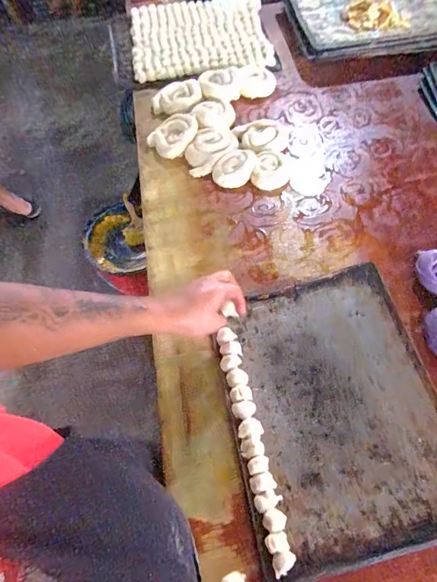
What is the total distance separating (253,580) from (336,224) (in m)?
0.648

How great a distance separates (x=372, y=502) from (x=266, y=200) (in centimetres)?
60.3

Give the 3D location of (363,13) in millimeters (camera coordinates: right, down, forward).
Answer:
(395, -739, 1019)

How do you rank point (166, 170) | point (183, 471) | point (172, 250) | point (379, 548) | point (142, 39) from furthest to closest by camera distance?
point (142, 39), point (166, 170), point (172, 250), point (183, 471), point (379, 548)

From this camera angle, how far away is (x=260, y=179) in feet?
2.687

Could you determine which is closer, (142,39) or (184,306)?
(184,306)

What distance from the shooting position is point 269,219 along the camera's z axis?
2.528 ft

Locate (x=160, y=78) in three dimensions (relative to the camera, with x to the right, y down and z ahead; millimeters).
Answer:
(-148, -548, 1023)

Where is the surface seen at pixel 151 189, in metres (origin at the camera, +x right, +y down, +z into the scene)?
(-0.143, -0.214, 0.823)

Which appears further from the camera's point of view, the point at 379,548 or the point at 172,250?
the point at 172,250

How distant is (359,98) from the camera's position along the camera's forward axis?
0.956m

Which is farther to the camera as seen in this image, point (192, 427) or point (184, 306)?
point (192, 427)

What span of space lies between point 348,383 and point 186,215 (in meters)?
0.476

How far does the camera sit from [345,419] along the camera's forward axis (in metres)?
0.518

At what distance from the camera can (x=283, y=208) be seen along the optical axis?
2.569ft

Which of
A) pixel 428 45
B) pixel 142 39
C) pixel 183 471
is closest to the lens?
pixel 183 471

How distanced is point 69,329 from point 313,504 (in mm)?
406

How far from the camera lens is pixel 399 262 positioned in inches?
26.77

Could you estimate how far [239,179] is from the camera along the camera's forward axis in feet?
2.703

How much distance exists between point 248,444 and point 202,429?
0.288 feet

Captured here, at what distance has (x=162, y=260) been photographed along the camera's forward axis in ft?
2.382

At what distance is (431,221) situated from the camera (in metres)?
0.727

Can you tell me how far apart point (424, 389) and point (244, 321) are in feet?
1.041
